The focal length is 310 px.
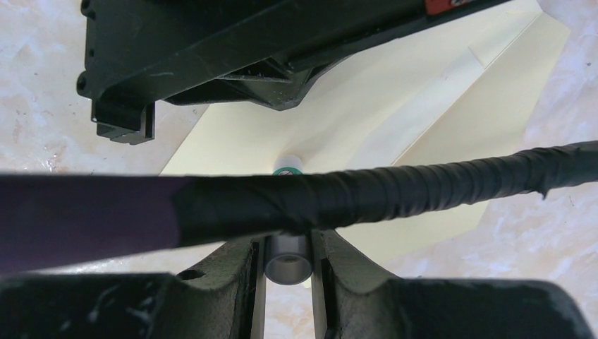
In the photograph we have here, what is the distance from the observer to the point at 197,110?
0.165 m

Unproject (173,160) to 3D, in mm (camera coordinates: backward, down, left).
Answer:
(-175, -6, 73)

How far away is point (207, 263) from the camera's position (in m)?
0.084

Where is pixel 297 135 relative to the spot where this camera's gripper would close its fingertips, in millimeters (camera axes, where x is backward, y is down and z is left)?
(-30, -41, -3)

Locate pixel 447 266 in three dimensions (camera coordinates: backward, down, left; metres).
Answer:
(-0.244, 0.076, -0.119)

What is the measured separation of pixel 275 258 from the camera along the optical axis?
114 mm

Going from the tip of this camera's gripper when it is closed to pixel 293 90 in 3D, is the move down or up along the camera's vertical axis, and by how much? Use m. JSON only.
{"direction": "up", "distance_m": 0.056}

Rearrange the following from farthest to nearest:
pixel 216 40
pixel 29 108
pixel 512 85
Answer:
pixel 512 85 → pixel 29 108 → pixel 216 40

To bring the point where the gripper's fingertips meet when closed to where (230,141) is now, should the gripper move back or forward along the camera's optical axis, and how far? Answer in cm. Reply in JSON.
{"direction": "forward", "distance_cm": 2.6}

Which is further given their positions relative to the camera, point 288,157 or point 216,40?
point 288,157

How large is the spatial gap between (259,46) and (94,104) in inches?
1.58

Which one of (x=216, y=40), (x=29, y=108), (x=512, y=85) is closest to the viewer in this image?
(x=216, y=40)

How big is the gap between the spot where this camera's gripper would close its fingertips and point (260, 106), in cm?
6.1

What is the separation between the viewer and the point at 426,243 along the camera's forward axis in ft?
0.754

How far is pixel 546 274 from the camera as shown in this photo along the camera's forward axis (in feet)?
0.870

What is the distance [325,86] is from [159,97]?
11.4cm

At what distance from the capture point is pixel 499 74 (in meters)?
0.178

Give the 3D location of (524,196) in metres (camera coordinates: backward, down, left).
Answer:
(-0.223, 0.019, -0.166)

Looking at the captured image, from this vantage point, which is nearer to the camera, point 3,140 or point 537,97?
point 3,140

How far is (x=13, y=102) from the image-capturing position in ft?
0.496

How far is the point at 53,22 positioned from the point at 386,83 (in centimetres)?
16.7

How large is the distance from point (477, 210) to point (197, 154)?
0.200 meters

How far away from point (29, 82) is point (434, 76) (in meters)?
0.212

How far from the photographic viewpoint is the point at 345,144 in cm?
18.4

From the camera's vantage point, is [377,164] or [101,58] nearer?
[101,58]

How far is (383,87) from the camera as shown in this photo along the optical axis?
6.79 inches

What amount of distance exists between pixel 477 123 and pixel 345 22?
17.9 centimetres
